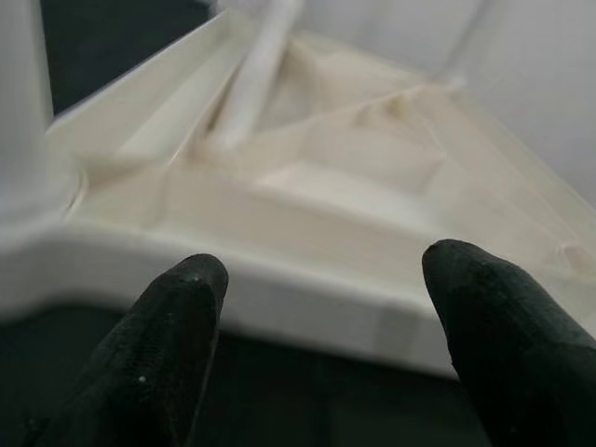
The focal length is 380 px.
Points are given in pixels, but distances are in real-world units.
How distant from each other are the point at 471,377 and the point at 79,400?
68 millimetres

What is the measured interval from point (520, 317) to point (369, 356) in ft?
0.327

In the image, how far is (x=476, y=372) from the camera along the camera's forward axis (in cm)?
7.2

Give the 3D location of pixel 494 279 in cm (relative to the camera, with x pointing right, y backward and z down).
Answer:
(3.7, -7.3, 1.1)

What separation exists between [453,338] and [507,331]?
0.016 m

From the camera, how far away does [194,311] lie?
0.077m

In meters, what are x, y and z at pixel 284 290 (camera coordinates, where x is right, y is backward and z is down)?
(-0.006, -0.140, 0.025)

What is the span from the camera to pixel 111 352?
0.061 m

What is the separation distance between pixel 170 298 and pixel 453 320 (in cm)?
5.8

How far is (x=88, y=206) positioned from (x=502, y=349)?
12.8 cm

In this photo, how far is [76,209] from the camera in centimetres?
12.7

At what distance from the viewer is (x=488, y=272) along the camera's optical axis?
75 mm

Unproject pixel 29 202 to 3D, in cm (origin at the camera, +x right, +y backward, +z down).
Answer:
(-8.4, -11.7, -0.6)

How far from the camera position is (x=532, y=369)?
0.060 m

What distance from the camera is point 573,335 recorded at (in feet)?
0.200

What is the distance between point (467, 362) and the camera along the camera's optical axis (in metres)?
0.075

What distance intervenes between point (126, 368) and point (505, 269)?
0.071 meters

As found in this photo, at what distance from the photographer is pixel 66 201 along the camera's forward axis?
12.6cm
